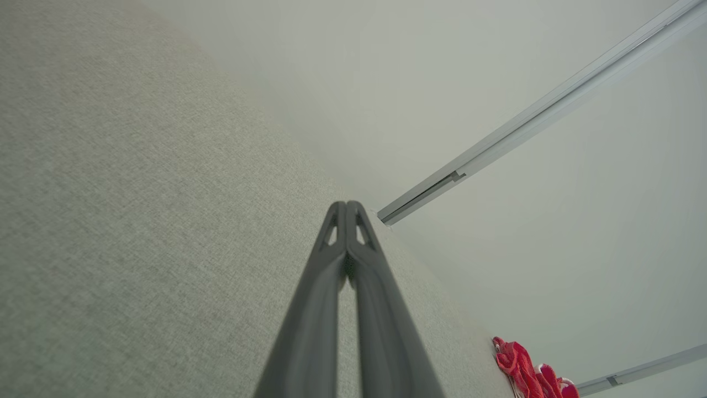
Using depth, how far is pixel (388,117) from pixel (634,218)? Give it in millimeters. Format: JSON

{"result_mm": 718}

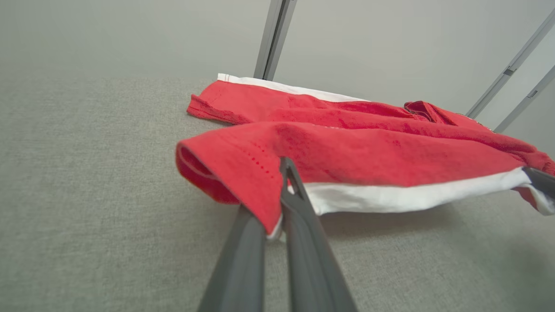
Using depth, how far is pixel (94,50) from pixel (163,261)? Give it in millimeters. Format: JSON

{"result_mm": 603}

